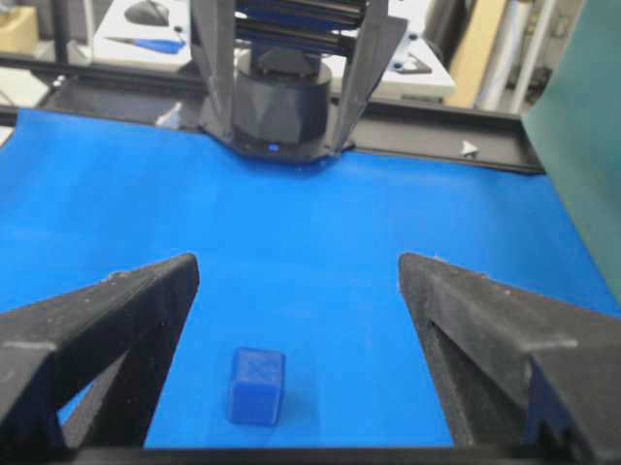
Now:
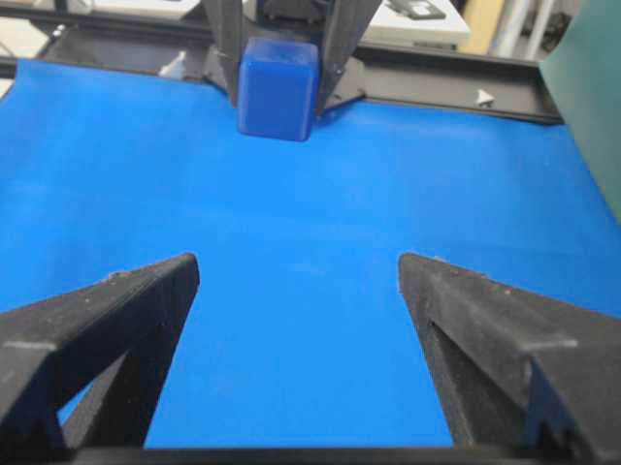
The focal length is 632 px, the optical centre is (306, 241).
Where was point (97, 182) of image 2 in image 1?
[93, 227]
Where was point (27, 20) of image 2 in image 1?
[28, 71]
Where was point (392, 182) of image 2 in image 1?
[380, 229]
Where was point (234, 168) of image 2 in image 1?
[227, 214]
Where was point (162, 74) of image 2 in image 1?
[158, 123]
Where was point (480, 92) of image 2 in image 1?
[465, 143]
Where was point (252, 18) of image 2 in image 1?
[246, 73]
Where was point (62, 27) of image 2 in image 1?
[62, 78]
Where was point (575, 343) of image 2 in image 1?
on the gripper
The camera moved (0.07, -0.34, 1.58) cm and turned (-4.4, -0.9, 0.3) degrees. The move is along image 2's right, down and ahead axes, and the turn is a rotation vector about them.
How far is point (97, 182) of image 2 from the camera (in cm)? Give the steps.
In image 1: (93, 227)
Lens distortion: small
With the camera's turn undone = (93, 227) rotated by (4.4, 0.9, -0.3) degrees = (103, 180)
Shift in x = 103 − 97 = 6 px, too small to triangulate
Depth ≈ 60.0 cm
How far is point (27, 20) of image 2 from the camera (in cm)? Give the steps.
In image 1: (28, 71)
Lens distortion: small
With the camera's turn undone = (28, 71) rotated by (4.4, 0.9, -0.3) degrees = (32, 21)
Shift in x = 32 − 27 = 5 px, too small to triangulate
Depth ≈ 86.3 cm
